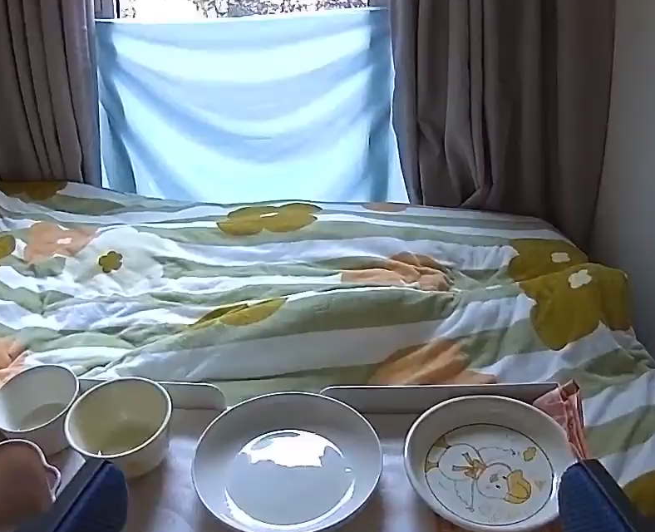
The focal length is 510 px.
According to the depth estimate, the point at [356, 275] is 43.9 inches from the camera.
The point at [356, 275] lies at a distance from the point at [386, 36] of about 32.7 inches.
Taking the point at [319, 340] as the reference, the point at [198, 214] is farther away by 22.4 inches.
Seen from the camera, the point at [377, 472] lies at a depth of 17.2 inches.
